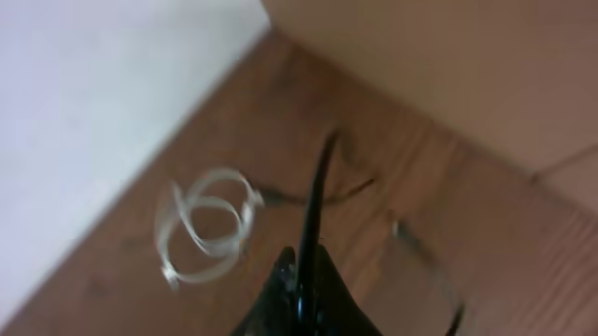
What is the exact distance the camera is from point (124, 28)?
13.08 inches

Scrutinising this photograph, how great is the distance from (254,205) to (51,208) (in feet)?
0.901

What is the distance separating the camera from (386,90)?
380 millimetres

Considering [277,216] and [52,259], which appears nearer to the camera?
[277,216]

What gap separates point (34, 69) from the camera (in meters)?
0.294

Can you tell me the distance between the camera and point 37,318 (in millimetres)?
419

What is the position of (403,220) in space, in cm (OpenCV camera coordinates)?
(12.0, 6.1, 33.8)

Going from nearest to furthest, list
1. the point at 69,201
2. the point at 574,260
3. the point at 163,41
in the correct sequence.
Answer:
the point at 574,260, the point at 163,41, the point at 69,201

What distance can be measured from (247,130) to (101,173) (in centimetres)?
21.8

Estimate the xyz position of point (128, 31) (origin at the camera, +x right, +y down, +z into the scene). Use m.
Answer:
(-0.188, -0.152, 0.338)

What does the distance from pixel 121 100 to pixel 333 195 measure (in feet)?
0.956

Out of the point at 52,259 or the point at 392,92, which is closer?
the point at 392,92

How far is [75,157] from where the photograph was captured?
382mm

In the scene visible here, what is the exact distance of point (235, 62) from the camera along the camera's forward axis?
44.9cm

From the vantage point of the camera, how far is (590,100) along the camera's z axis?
0.212 metres

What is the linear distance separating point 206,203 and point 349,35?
0.274 m

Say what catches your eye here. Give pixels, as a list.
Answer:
- blurred white cable (210, 227)

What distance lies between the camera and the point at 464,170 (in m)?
0.336
